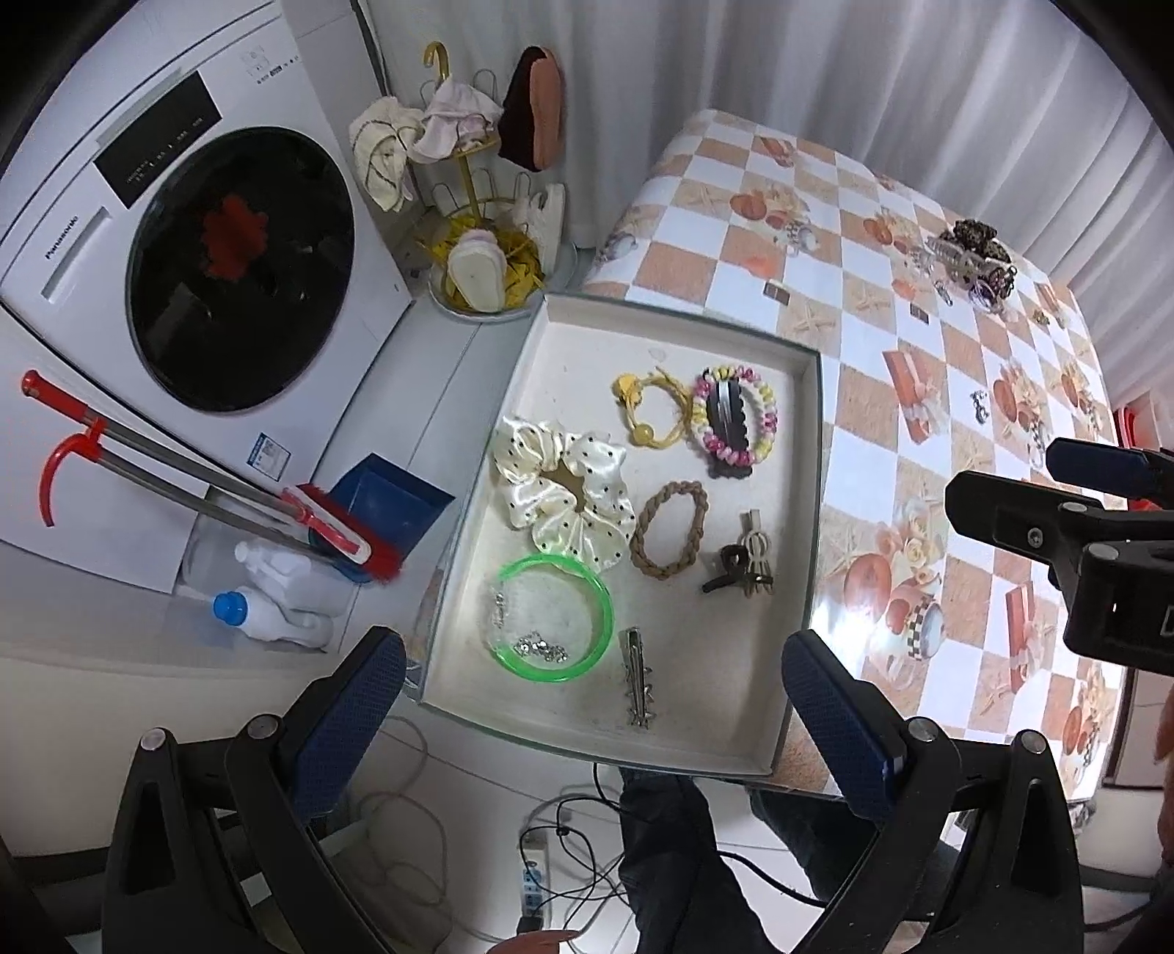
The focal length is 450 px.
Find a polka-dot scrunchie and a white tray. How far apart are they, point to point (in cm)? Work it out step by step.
Polka-dot scrunchie: pixel (561, 498), depth ≈ 27.0 cm
White tray: pixel (804, 527), depth ≈ 26.6 cm
Offset across the image ≈ 15.4 cm
Depth offset = 27.0 - 26.6 = 0.4 cm
Straight-line distance = sqrt(offset across the image^2 + depth offset^2) = sqrt(15.4^2 + 0.4^2) = 15.4 cm
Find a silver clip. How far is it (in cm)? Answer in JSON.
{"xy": [637, 687], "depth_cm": 25.3}
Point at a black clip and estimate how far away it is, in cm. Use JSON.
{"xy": [734, 425], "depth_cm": 30.1}
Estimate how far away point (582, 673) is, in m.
0.247
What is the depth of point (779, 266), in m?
0.363
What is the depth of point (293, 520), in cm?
63.9
